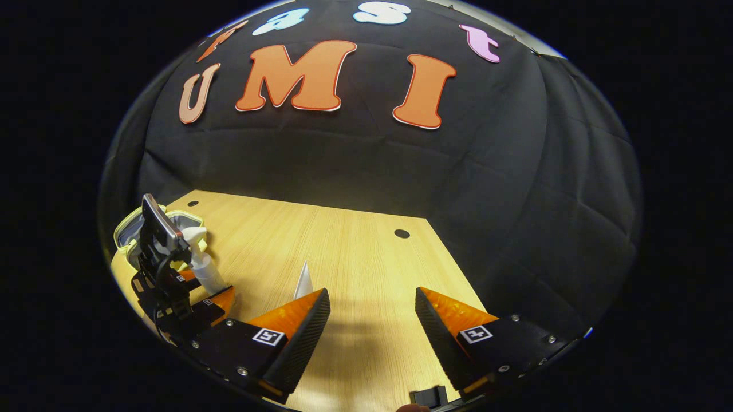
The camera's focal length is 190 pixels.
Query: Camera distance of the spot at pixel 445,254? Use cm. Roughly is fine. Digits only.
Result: 52
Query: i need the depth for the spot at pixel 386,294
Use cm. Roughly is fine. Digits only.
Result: 35
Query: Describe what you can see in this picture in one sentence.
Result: A fisheye view shows my two gripper fingers with orange and black parts over a light wooden table, with a second gripper-like device and a white bottle to the left, and a black cloth behind bearing colourful letters.
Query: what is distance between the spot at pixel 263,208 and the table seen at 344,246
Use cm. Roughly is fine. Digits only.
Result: 35
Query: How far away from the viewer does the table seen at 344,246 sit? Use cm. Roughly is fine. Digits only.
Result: 48
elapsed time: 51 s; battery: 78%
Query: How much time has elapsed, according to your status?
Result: 51 s
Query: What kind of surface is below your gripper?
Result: A light wooden tabletop
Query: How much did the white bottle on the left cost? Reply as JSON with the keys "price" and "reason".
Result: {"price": null, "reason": "The photo doesn't show what the bottle cost, so I can't tell."}
